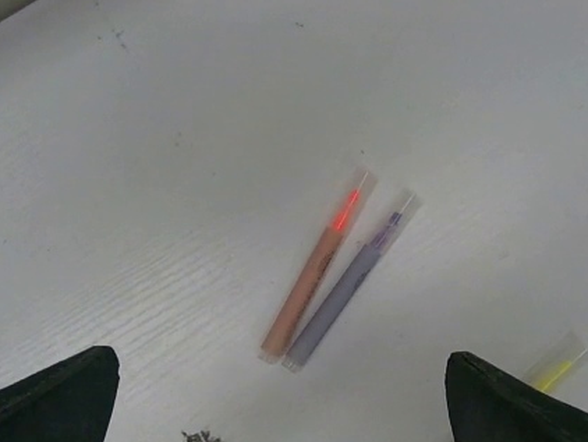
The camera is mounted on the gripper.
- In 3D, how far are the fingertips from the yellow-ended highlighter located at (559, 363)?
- The Euclidean distance from the gripper fingertips to the yellow-ended highlighter located at (559, 363) is 22.4 cm.
